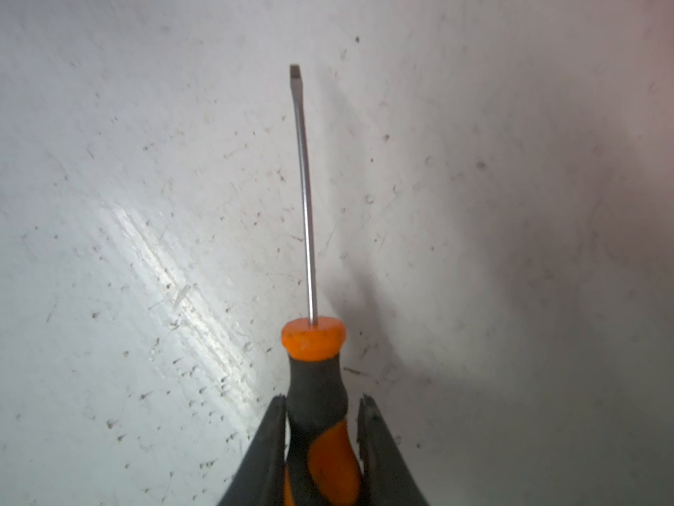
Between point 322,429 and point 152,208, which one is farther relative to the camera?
point 152,208

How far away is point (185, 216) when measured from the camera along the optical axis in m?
0.112

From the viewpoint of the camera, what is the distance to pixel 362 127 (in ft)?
0.384

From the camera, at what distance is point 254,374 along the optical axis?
4.57 inches

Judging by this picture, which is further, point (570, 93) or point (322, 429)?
point (570, 93)

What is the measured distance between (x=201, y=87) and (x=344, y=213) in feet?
0.248

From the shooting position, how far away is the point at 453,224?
12.1 cm

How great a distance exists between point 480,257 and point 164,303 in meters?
0.132

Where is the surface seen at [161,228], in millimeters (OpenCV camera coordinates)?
(-72, -9, 112)

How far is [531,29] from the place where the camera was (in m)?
0.122

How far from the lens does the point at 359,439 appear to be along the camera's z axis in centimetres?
8.6

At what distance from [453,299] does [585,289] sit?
2.23 inches

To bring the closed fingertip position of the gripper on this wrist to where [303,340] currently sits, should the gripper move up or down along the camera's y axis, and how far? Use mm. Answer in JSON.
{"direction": "up", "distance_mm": 26}

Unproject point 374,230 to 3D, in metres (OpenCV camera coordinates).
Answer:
(0.015, -0.009, 0.118)

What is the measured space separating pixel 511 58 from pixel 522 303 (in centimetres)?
9.6

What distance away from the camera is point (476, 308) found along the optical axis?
12.2 cm

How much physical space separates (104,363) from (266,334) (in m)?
0.067

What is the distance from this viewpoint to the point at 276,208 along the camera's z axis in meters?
0.115

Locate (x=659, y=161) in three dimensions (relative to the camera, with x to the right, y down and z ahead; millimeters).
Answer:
(136, -36, 126)

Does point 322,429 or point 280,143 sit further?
point 280,143

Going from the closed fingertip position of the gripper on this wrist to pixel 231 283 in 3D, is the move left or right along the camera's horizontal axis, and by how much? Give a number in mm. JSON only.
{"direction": "left", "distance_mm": 37}

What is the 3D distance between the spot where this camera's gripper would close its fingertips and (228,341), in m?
0.046

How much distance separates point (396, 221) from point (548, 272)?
0.067m

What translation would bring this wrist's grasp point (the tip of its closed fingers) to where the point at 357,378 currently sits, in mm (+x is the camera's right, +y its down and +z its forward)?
(14, 0, 25)

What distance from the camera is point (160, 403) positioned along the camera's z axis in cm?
11.3
